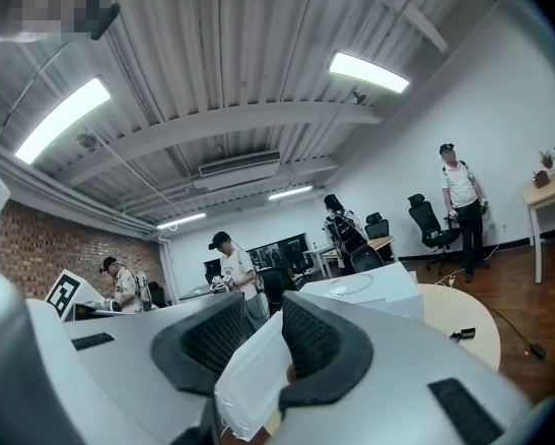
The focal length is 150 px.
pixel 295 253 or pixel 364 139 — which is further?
pixel 295 253

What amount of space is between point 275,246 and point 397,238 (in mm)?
3116

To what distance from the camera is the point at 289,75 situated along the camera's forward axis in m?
1.415

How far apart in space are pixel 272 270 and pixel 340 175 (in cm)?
315.3

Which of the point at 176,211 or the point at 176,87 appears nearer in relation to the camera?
the point at 176,87

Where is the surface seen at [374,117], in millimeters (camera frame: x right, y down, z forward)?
(1789, -1848, 2201)

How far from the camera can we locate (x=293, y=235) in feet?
15.337

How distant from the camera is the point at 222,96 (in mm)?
1402

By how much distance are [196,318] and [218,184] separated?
3005mm

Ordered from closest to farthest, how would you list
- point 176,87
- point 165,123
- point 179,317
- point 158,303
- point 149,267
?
1. point 179,317
2. point 176,87
3. point 165,123
4. point 158,303
5. point 149,267

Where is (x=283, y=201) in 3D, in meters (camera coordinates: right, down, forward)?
(0.185, -0.622, 4.553)

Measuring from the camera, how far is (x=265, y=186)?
13.969 ft

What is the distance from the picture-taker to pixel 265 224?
4.579m

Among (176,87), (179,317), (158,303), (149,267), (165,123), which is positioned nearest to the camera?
(179,317)

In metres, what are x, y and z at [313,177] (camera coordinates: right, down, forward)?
(1.098, -1.372, 4.548)

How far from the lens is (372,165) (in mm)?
2873

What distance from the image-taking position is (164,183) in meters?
2.412

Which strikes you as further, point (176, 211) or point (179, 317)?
point (176, 211)

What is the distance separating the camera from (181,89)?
1125 mm

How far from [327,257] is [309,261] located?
6.200 feet

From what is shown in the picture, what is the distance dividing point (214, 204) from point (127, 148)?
3.055 metres

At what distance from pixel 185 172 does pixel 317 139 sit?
8.870 ft

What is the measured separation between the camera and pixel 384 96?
198.7 centimetres
